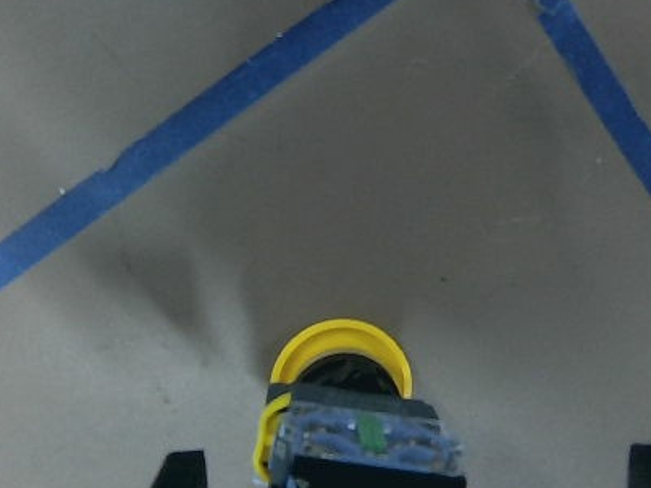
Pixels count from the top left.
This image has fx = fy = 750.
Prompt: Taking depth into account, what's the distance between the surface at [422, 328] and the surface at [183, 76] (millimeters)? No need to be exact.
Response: 94

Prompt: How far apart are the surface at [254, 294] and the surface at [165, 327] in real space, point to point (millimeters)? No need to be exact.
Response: 25

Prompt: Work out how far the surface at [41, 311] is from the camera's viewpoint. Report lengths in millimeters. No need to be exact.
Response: 203

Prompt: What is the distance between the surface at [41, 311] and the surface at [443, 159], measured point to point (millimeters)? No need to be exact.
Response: 114

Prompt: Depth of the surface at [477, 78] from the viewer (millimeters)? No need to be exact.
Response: 196

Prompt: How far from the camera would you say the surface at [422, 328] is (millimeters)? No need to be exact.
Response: 209

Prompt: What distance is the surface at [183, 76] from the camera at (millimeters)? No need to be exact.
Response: 193

